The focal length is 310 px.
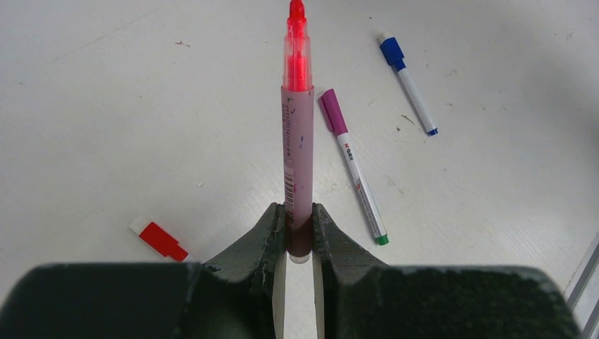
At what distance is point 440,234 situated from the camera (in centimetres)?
27.5

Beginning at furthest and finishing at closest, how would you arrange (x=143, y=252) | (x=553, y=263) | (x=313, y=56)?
(x=553, y=263), (x=313, y=56), (x=143, y=252)

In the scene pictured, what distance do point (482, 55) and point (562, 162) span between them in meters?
0.149

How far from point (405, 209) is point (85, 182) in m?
0.249

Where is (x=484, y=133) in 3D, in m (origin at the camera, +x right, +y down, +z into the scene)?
(0.188, -0.040, 0.315)

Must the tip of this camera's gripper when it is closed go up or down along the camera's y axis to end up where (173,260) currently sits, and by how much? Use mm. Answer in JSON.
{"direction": "down", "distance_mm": 42}

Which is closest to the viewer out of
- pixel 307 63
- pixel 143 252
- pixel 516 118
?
pixel 307 63

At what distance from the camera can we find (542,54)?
367 mm

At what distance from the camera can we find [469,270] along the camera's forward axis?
0.111ft

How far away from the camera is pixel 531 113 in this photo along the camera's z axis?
34.1cm

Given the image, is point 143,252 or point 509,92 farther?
point 509,92

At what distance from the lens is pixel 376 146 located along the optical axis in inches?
10.90

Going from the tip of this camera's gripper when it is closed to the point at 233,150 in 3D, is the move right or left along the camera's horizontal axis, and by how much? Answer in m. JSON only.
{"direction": "left", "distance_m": 0.053}

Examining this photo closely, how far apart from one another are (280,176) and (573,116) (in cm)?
36.3

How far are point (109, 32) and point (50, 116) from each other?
7.8 cm

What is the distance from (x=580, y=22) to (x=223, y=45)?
464 mm

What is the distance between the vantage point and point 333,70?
0.926 feet

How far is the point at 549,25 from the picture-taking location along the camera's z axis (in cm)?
38.2

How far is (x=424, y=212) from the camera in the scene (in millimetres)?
275

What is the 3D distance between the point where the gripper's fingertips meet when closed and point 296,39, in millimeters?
85

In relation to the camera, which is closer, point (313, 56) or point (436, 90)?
point (313, 56)

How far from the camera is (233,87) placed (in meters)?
0.252

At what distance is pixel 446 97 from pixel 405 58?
58 mm

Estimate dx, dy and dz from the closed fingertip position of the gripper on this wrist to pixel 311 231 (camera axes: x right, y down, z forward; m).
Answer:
(0.005, 0.005, -0.026)

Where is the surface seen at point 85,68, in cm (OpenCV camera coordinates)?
(-16.1, -7.6, 22.4)

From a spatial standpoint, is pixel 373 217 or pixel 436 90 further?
pixel 436 90

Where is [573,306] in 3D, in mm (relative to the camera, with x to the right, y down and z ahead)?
(265, 132, 298)
